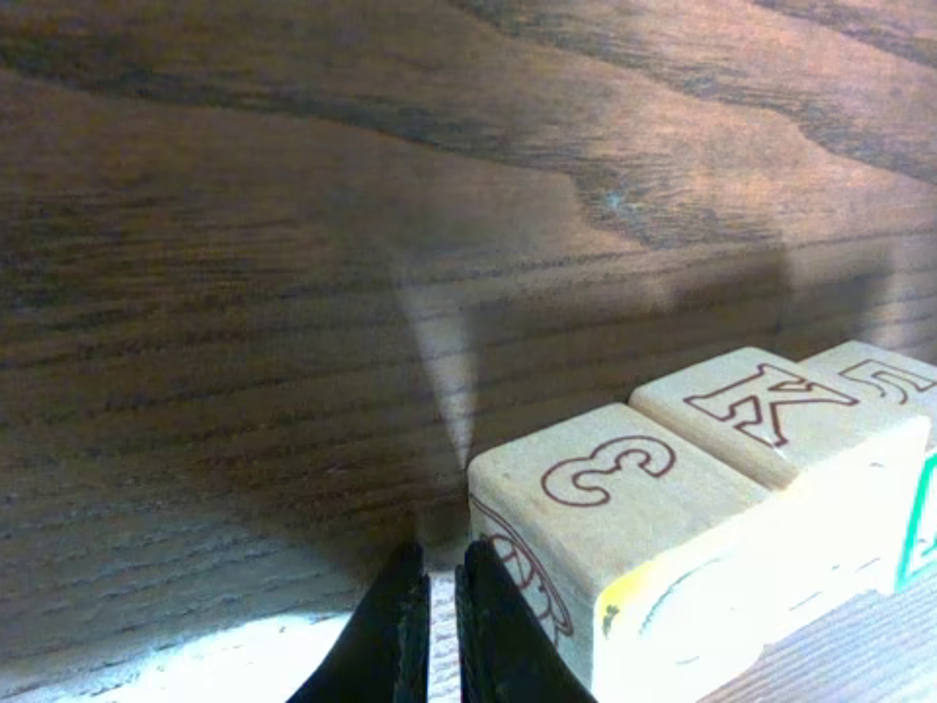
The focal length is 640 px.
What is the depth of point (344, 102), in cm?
7.0
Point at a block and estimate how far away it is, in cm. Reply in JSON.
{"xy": [820, 442], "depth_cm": 8.6}
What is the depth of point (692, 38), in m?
0.087
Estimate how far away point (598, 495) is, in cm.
8.3
